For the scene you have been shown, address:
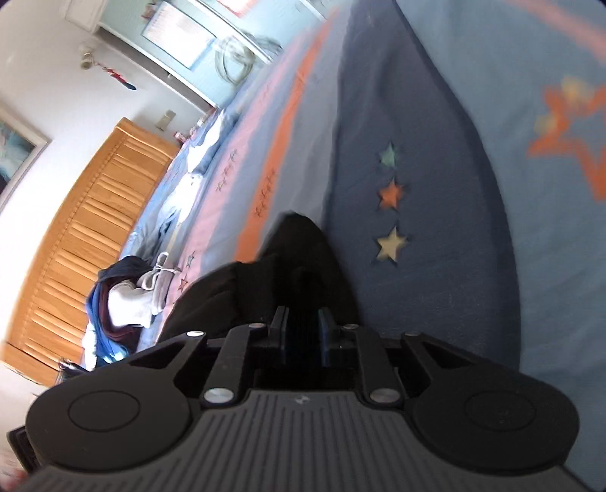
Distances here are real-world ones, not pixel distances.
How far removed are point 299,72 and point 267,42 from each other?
5.506 feet

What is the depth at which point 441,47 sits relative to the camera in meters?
0.261

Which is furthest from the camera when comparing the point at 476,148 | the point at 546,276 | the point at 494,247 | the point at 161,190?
the point at 161,190

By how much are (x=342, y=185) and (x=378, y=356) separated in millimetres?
224

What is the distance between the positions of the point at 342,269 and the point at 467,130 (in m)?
0.157

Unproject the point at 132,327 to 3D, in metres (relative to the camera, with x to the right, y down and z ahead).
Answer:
(-0.381, 0.181, 0.526)

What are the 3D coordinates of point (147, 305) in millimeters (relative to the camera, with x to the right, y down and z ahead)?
(-319, 121, 503)

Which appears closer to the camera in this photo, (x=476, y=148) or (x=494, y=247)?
(x=494, y=247)

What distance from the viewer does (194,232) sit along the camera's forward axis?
0.573 meters

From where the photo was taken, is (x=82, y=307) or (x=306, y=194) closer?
(x=306, y=194)

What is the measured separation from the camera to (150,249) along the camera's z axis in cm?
82.1

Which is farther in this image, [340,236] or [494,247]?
[340,236]

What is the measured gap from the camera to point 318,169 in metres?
0.326

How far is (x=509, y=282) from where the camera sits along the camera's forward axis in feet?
0.407

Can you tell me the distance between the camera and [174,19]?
5.105ft

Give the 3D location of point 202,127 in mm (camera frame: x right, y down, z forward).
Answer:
(-661, -772, 1636)

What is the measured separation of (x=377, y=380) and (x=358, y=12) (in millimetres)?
928

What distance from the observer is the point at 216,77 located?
6.836 ft

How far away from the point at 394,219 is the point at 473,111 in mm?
123

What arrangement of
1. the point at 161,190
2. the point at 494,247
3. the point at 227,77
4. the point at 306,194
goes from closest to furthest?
the point at 494,247 < the point at 306,194 < the point at 161,190 < the point at 227,77

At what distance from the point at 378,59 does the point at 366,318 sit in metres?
0.389

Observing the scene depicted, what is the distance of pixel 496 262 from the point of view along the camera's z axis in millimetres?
135

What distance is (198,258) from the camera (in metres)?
0.486
